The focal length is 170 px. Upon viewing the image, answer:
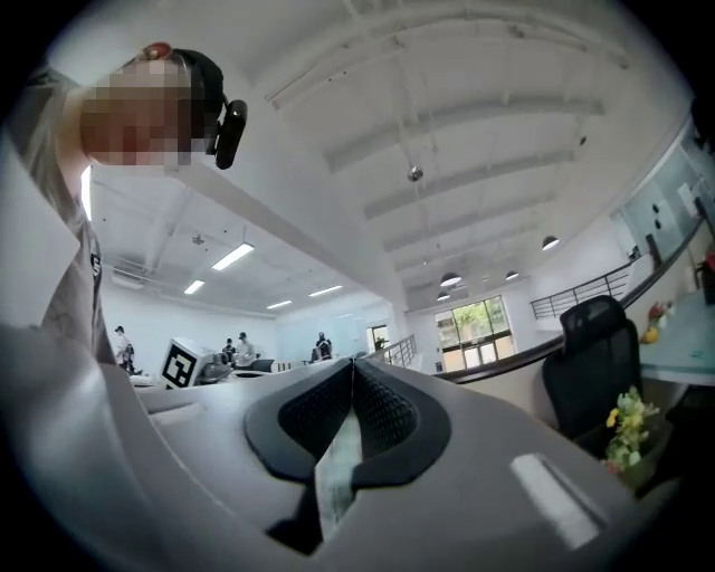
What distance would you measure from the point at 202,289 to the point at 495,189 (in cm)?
889.0

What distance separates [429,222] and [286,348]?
253.21 inches

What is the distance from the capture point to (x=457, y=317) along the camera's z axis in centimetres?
638.3

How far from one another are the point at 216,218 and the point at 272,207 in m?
2.617

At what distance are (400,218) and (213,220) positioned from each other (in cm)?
397.1

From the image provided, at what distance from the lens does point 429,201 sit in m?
3.326

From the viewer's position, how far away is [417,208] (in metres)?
3.490

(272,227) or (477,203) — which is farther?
(477,203)

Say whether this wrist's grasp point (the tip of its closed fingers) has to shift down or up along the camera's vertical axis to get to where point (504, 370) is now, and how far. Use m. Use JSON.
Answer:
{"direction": "down", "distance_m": 0.322}

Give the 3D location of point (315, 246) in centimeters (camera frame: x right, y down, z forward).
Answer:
(-41.0, -33.7, 162.8)

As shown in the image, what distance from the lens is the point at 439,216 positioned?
3.841m

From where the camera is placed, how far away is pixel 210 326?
4.538 m

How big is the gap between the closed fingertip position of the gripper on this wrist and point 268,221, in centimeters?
135.3

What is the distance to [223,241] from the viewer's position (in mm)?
3199

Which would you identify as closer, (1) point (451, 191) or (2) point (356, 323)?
(1) point (451, 191)

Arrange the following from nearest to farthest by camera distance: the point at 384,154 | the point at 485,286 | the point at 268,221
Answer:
the point at 268,221 → the point at 384,154 → the point at 485,286

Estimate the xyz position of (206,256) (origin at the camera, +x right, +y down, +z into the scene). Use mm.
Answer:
(-3789, -602, 3394)

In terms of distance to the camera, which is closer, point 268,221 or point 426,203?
point 268,221

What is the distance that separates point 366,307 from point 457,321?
12.919 ft

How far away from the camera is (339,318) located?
5925 millimetres

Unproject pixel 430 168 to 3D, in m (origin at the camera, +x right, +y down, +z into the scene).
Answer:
(1.334, -2.035, 2.592)

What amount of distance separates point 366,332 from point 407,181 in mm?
4564

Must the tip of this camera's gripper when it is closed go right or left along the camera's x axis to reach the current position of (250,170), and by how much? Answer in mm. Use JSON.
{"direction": "left", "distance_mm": 732}

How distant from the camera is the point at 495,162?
2416mm

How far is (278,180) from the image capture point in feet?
4.022

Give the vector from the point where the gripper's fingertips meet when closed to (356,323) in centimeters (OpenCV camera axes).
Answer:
(0.4, 143.8, 562.4)

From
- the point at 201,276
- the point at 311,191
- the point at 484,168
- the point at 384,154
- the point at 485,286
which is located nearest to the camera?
the point at 311,191
